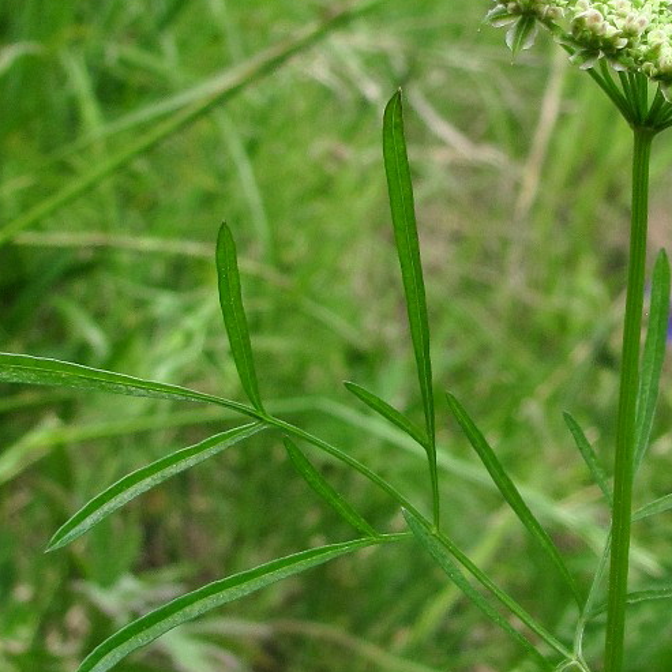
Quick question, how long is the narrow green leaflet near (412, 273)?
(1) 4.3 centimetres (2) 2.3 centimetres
1
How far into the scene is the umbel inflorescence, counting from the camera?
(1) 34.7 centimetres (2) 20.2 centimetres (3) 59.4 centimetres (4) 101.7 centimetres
2
